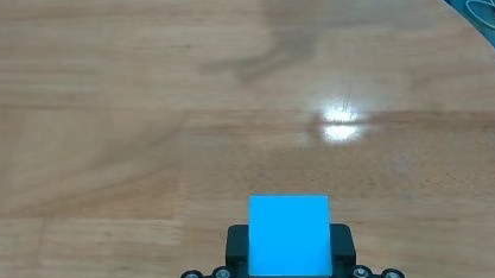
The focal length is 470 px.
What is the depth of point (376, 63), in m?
0.329
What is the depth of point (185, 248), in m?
0.258
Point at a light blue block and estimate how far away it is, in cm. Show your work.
Pixel: (291, 246)
Edges: (290, 195), (290, 276)
Size in the image = 276 − 195 = 81 px
Real size ≈ 3.0 cm
Distance = focal length × real size / size in the image = 470 × 3.0 / 81 = 17.4 cm
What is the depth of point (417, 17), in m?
0.353
